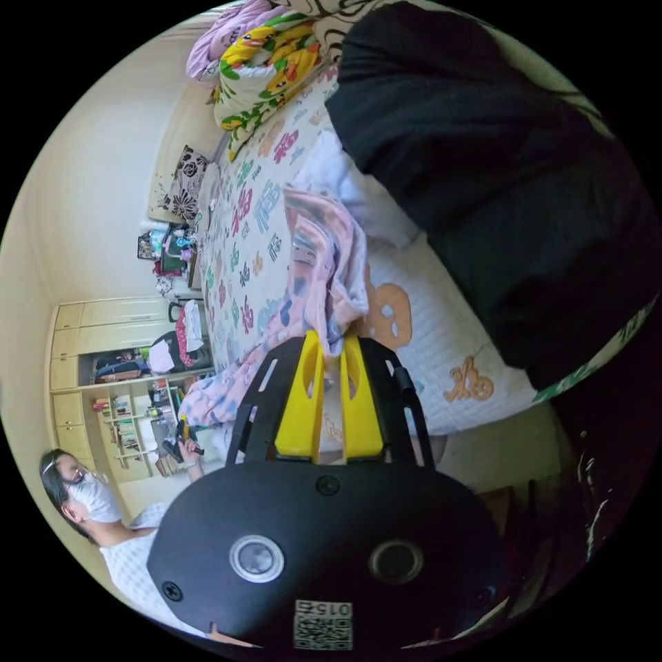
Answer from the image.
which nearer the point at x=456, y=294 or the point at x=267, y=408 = The point at x=267, y=408
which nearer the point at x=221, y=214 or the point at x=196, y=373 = The point at x=221, y=214
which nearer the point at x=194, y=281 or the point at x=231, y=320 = The point at x=231, y=320
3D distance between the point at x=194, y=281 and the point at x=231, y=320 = 1438 millimetres
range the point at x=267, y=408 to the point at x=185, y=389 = 2549 millimetres
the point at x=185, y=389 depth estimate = 1866 millimetres
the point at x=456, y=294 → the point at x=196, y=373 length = 2496 millimetres
